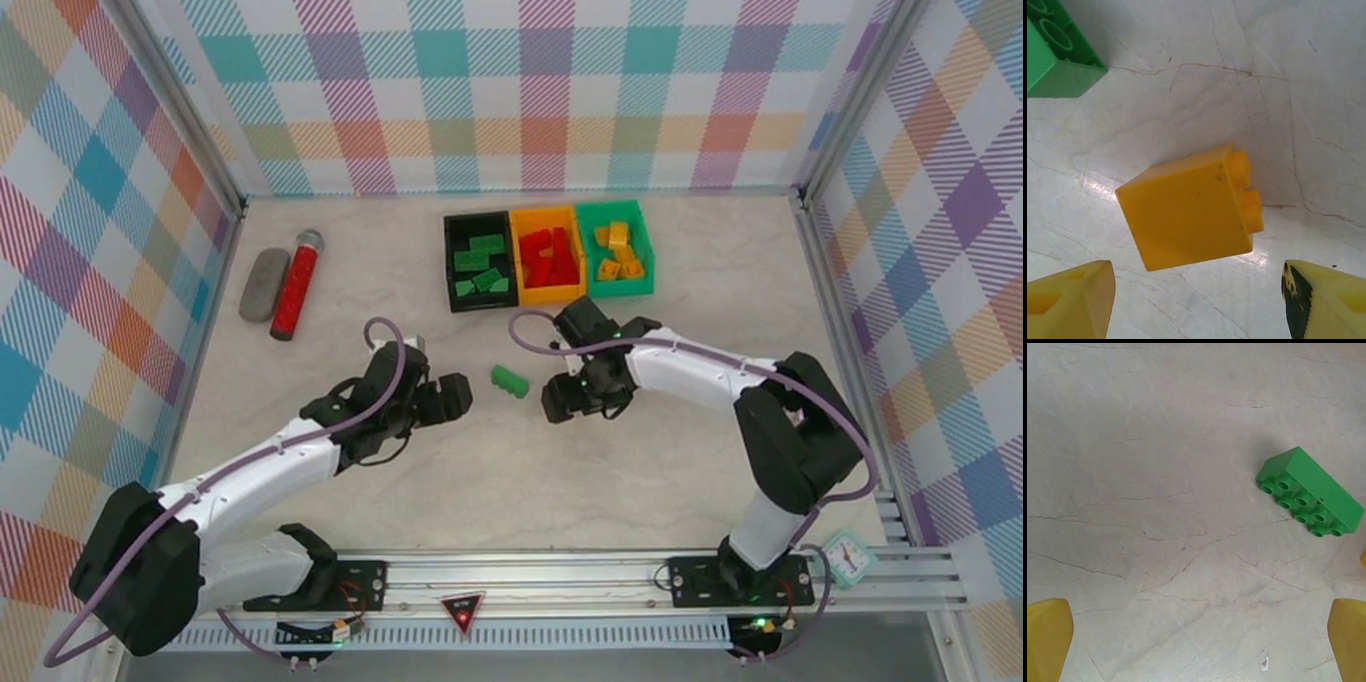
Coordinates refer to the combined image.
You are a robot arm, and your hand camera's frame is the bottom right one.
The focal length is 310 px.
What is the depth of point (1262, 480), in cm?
20.0
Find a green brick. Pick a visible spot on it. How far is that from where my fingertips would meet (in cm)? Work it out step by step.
Where the fingertips would meet: at (1200, 616), depth ≈ 9.3 cm
Green brick: at (1309, 504), depth ≈ 19.2 cm
Ahead = object depth − fingertip depth = 19.2 − 9.3 = 9.9 cm
Right of the fingertips ≈ 6.9 cm
Down from the fingertips ≈ -3.3 cm
Straight-line distance = √(ahead² + right² + down²) = √(9.9² + 6.9² + (-3.3)²) = 12.5 cm
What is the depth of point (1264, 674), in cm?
18.9
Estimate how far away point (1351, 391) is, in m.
0.255
